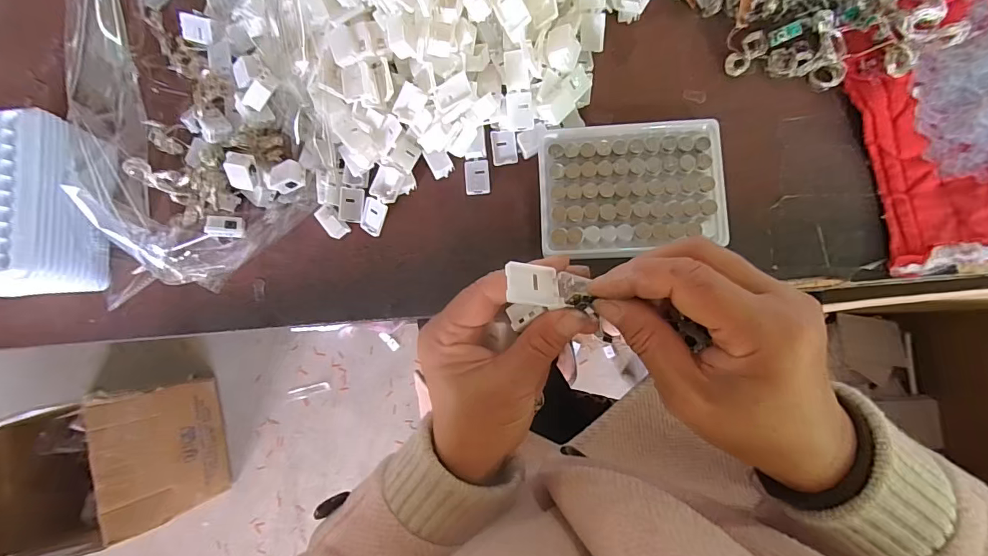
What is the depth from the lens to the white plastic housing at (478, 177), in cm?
36.3
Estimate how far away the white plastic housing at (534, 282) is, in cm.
21.5
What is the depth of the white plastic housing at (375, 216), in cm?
36.2
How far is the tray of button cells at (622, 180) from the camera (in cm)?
33.8
